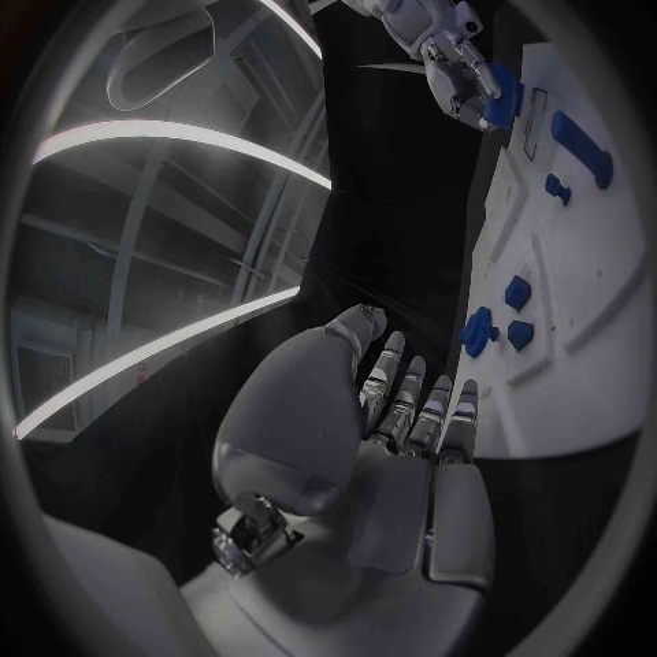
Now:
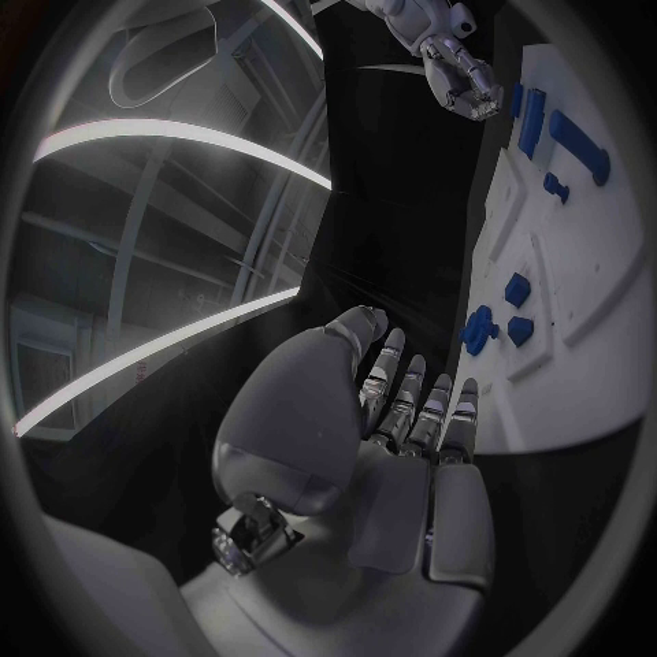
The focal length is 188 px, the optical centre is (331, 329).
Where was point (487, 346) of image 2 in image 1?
[487, 349]
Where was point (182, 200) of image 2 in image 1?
[182, 201]
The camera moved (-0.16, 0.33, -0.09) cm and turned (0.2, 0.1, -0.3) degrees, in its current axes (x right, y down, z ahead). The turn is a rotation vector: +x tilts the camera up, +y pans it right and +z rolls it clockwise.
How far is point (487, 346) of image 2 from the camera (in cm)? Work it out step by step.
Same point in image 1: (487, 349)
Lens distortion: too large to triangulate
Estimated depth ≈ 16.5 cm
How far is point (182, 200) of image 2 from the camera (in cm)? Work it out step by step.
Same point in image 1: (182, 201)
Lens distortion: too large to triangulate
Estimated depth ≈ 154.1 cm
